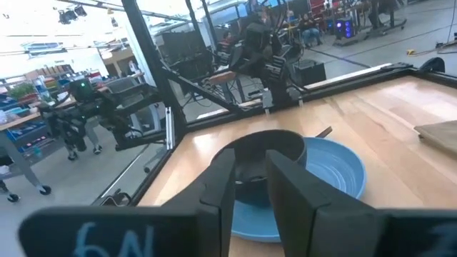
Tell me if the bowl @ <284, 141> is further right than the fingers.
yep

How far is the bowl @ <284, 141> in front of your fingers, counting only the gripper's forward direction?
26.9 cm

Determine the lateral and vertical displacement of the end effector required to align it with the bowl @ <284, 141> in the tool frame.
8.4 cm to the right, then 10.3 cm down

